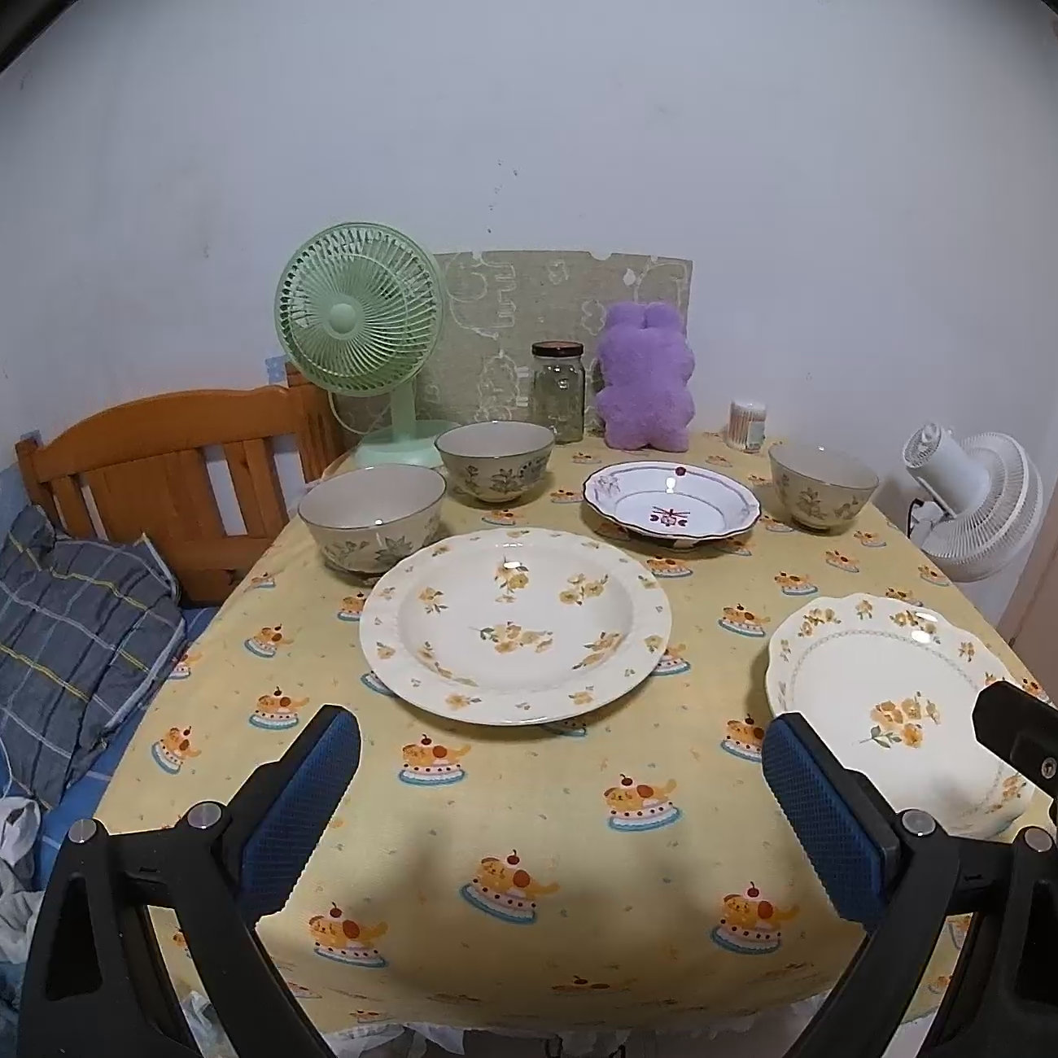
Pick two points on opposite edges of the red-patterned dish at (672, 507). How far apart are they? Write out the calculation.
Physical span ≈ 17.2 cm
Edge pixels: (582, 489), (757, 519)
Span in pixels = √((757 − 582)² + (519 − 489)²) = 178 px
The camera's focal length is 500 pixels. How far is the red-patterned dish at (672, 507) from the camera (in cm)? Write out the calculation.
Depth = focal length × physical span / span in pixels = 500 × 17.2 / 178 = 48.3 cm
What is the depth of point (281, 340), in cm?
50.3
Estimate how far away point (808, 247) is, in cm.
60.5
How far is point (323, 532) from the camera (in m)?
0.340
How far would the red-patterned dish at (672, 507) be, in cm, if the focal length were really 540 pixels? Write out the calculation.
Depth = focal length × physical span / span in pixels = 540 × 17.2 / 178 = 52.2 cm
